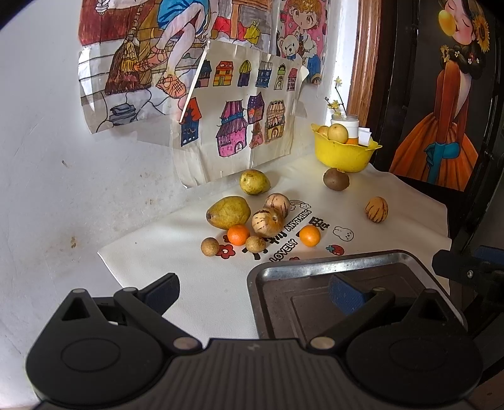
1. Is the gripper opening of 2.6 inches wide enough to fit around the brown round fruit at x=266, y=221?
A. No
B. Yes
B
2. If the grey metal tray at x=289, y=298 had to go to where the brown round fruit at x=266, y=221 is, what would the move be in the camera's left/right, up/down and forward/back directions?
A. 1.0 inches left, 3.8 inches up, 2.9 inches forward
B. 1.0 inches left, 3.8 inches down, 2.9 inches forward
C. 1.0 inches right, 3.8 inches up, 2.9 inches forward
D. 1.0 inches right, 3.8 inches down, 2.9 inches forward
A
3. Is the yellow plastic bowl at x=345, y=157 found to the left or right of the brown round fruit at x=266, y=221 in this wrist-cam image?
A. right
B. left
A
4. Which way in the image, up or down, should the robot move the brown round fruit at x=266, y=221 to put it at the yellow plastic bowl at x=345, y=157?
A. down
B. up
B
